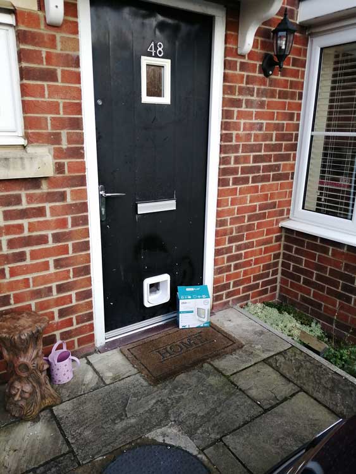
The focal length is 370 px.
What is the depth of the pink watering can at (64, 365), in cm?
256.8
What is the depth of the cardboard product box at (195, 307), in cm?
328.1
